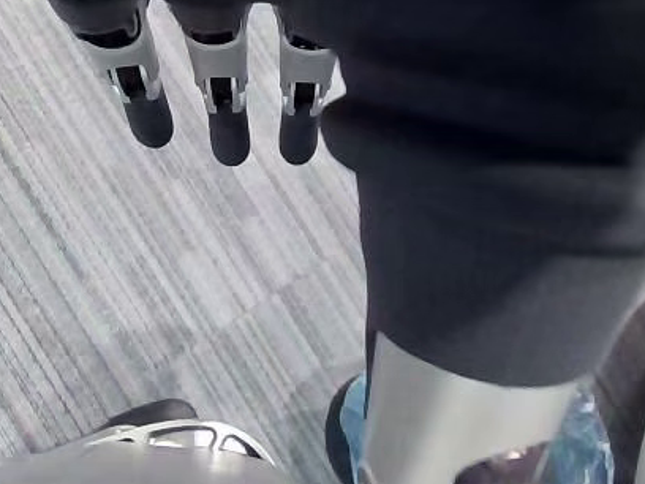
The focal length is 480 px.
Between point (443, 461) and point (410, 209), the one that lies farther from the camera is point (443, 461).
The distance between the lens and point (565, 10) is 4.4 cm.
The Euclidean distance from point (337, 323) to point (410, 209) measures 66.4 cm.
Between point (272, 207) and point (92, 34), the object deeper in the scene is point (272, 207).
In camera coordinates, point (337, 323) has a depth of 71.2 cm.
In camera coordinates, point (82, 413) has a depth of 55.9 cm.
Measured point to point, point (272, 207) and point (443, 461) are 63.3 cm apart.
